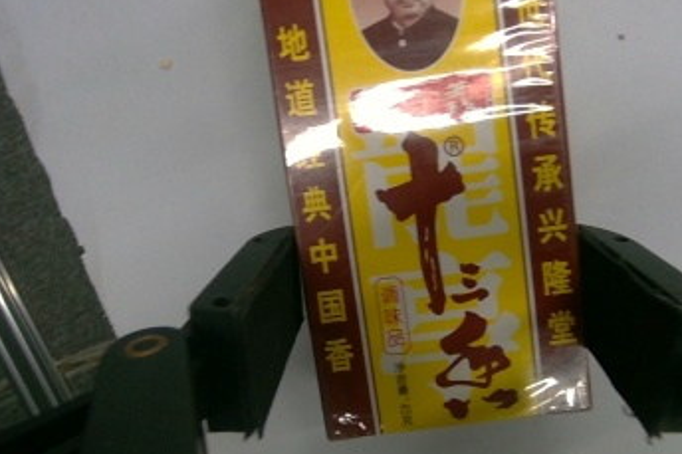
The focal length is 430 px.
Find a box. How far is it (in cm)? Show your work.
Location: (415, 74)
Edges: (293, 216), (569, 185)
Apparent span = √((569 - 293)² + (216 - 185)²) = 278 px
Real span ≈ 5.2 cm
Depth = focal length · real span / apparent span = 430 · 5.2 / 278 = 8.0 cm
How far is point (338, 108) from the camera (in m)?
0.078
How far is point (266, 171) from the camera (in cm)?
11.5
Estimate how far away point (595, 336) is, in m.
0.082
